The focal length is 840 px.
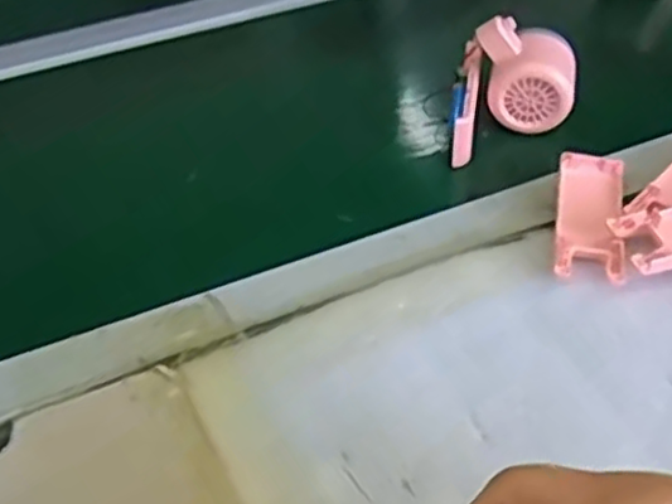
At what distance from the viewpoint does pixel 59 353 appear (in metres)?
0.473

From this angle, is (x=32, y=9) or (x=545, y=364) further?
(x=32, y=9)

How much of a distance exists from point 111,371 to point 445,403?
0.181 m

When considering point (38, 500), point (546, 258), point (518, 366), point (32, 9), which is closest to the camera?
point (38, 500)

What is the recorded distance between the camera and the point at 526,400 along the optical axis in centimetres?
43.6

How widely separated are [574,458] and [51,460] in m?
0.257

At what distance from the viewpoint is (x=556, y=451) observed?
0.414m

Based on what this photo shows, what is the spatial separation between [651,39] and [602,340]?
449 millimetres

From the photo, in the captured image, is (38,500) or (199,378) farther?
(199,378)

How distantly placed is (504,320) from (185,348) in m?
0.178

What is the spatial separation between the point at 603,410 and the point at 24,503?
288mm

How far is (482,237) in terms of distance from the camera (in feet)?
1.708

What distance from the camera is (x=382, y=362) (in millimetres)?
452

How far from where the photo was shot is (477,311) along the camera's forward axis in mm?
476

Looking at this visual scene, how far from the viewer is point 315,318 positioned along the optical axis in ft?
1.572

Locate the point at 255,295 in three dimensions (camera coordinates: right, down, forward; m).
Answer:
(-0.048, 0.026, 0.498)

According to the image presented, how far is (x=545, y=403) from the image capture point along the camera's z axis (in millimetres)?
434

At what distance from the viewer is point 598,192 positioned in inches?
20.98

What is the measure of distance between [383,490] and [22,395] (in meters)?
0.200

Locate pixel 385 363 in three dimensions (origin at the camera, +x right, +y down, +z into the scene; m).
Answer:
(0.026, 0.060, 0.451)

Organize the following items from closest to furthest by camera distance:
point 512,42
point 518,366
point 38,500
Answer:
1. point 38,500
2. point 518,366
3. point 512,42

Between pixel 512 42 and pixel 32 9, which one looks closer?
pixel 512 42

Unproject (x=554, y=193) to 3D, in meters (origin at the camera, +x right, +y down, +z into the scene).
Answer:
(0.139, -0.037, 0.537)
